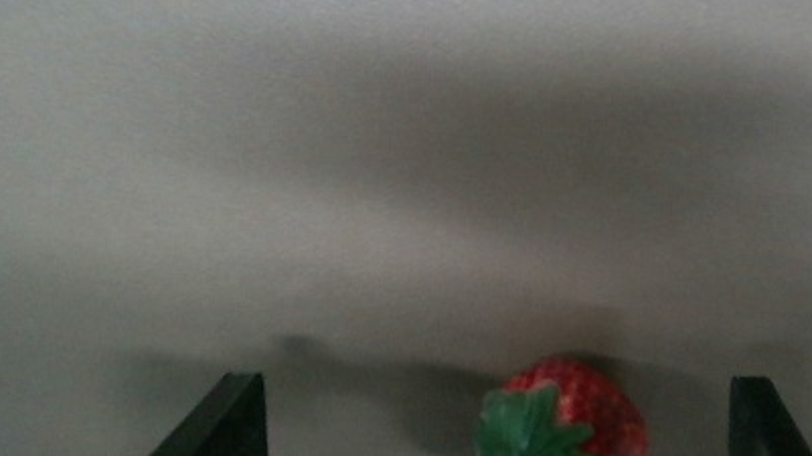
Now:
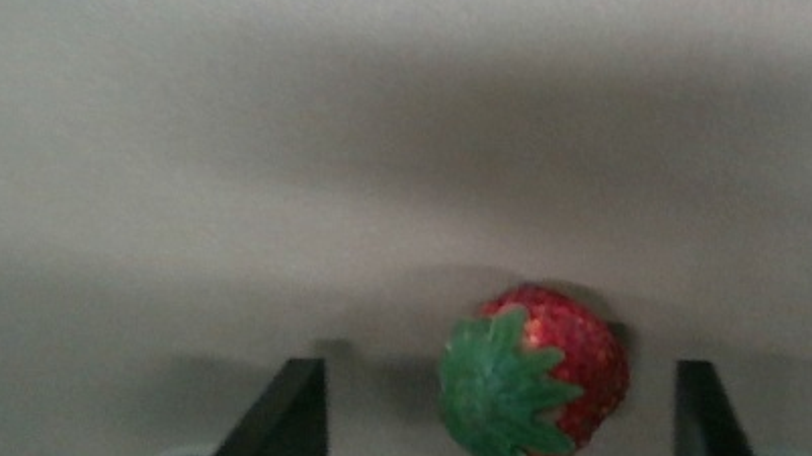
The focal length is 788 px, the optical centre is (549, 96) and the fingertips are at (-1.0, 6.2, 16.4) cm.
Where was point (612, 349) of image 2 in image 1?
[636, 418]
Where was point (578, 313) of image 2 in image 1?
[605, 388]
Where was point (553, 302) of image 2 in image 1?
[583, 378]
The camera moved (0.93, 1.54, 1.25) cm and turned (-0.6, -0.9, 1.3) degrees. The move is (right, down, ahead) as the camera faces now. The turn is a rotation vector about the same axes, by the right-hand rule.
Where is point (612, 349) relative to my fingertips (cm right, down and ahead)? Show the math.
Same point in image 1: (636, 418)
Lens distortion: small
With the camera's turn undone = (636, 418) rotated by (0.6, 0.9, -1.3) degrees = (655, 407)
Shift in y = 407 - 349 = 58 px
Pixels from centre = 407 - 96 = 311 px
Depth = (focal length * move down - pixels from centre * move ahead) / shift = (788 * 1.54 - 311 * 1.25) / 58 = (1213.52 - 388.75) / 58 = 824.77 / 58 = 14.2 cm
Right of the camera = (x - centre x) * depth / focal length = (612 - 549) * 14.2 / 788 = 1.1 cm
Down from the camera = (y - centre y) * depth / focal length = (349 - 96) * 14.2 / 788 = 4.6 cm
From the fingertips = (right, down, depth) - fingertips = (1.1, 4.6, 14.2) - (-1.0, 6.2, 16.4) = (2.1, -1.6, -2.2) cm
If I closed now, would that point be between the fingertips? maybe
